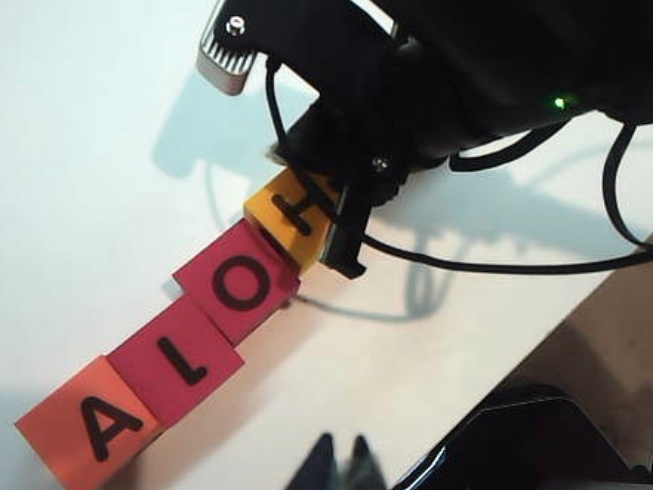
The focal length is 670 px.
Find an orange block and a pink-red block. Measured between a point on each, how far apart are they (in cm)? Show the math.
Orange block: at (283, 209), depth ≈ 39.4 cm
Pink-red block: at (240, 279), depth ≈ 38.0 cm
Difference across the image ≈ 4.5 cm
Depth difference = 39.4 - 38.0 = 1.4 cm
Total distance = sqrt(difference across the image^2 + depth difference^2) = sqrt(4.5^2 + 1.4^2) = 4.7 cm
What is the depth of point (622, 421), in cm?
125.9
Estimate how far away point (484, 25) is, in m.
0.242
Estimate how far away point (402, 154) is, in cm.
33.4
